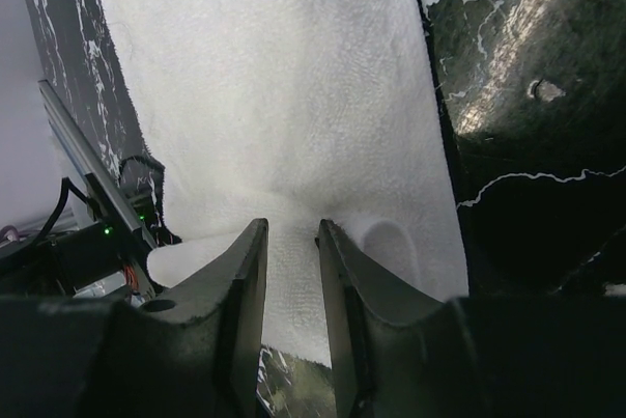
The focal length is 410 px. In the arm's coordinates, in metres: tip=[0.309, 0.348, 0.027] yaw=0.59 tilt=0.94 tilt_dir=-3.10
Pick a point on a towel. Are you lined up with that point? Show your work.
Towel: pixel (275, 76)
Spot straight below the gripper: (315, 216)
Error right in the image ≈ -0.020 m
Error up in the image ≈ 0.051 m
Image right, in the arm's axes = (cos(yaw), sin(yaw)) = (cos(0.59), sin(0.59)) = (0.831, 0.556)
Image up, in the arm's axes = (-sin(yaw), cos(yaw)) = (-0.556, 0.831)
Move = error right · image right + error up · image up = -0.020 · (0.831, 0.556) + 0.051 · (-0.556, 0.831) = (-0.045, 0.031) m
New position = tip + move = (0.309, 0.348) + (-0.045, 0.031) = (0.264, 0.379) m
Distance to move = √((-0.045)² + 0.031²) = 0.055 m
Lined up (within 0.02 m)? 0.055 ≥ 0.02, so no
